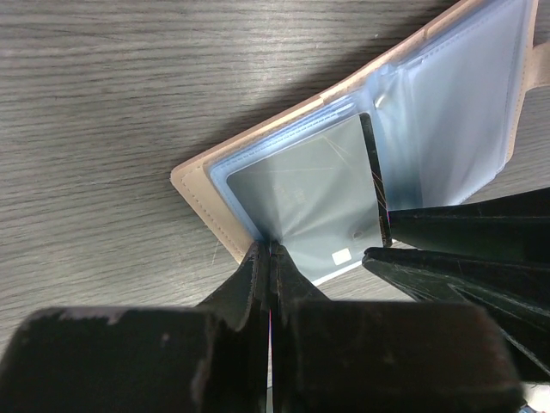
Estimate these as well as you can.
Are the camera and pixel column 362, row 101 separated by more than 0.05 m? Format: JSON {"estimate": true}
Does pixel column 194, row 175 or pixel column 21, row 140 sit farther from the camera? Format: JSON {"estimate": "pixel column 194, row 175"}
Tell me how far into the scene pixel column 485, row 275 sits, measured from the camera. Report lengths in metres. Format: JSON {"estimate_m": 0.117}
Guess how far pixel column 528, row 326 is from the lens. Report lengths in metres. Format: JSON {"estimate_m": 0.119}
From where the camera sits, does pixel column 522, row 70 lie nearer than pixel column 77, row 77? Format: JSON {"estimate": false}
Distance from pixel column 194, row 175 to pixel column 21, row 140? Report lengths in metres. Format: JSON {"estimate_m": 0.050}
